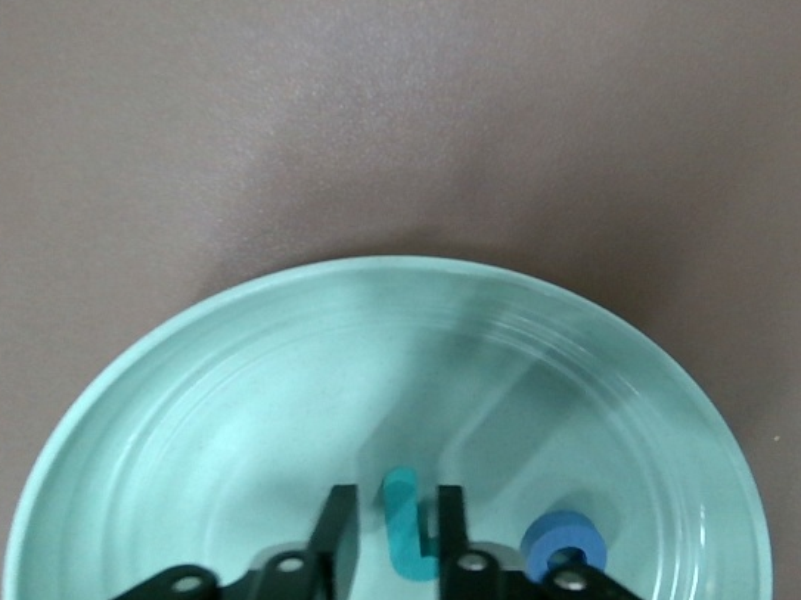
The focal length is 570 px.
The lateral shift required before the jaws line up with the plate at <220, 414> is 1.8 in left.
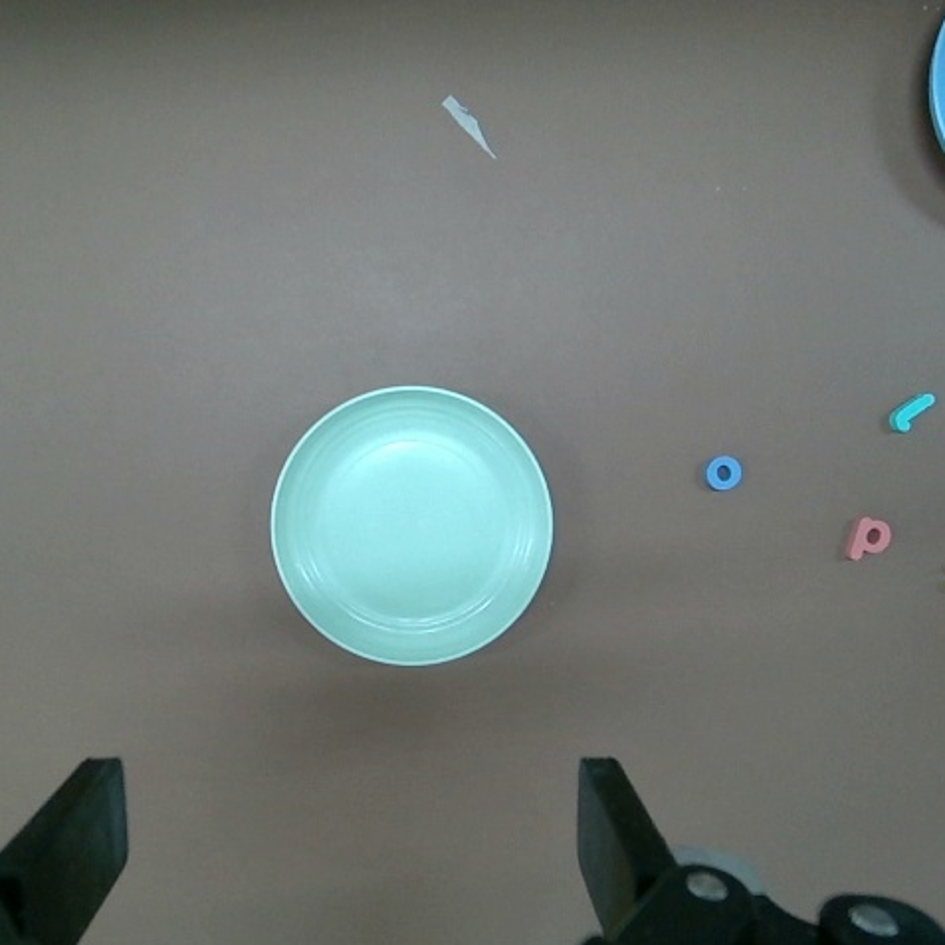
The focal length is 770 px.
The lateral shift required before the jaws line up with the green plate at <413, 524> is 0.7 in right.
